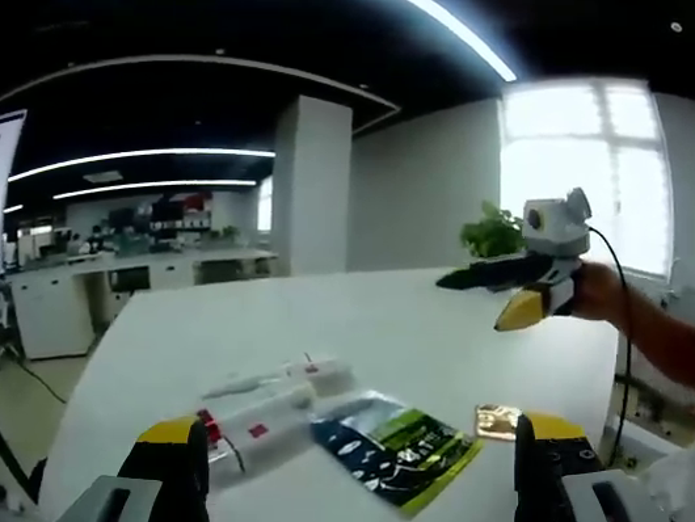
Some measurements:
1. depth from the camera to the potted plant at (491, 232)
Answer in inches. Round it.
Looks like 40 inches.
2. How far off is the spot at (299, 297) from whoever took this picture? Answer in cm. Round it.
Approximately 82 centimetres.
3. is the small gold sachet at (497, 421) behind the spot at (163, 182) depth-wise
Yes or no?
No
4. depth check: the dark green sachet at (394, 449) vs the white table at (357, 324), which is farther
The white table.
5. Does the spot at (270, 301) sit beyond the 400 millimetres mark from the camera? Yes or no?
Yes
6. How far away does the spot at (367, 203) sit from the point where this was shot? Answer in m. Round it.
About 3.91 metres from the camera.
